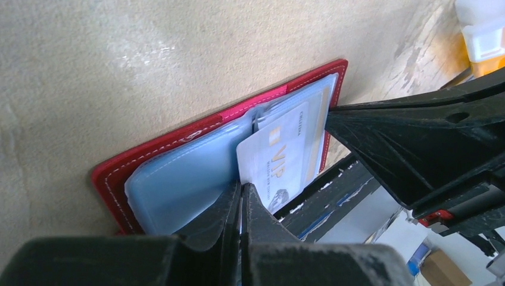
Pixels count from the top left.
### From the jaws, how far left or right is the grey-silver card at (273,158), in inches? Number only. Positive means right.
0.7

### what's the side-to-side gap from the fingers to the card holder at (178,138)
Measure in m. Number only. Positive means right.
-0.026

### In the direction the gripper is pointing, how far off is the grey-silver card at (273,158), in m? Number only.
0.019

